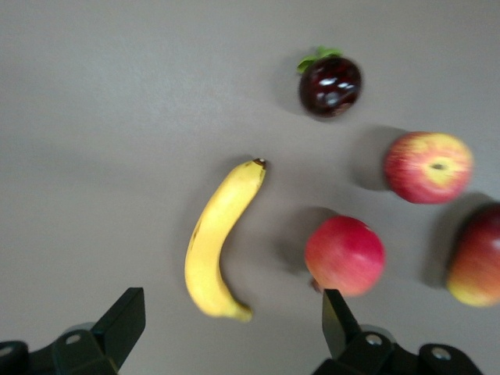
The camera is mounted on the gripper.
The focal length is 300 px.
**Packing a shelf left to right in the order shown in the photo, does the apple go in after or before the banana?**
After

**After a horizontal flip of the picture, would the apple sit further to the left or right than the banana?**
Left

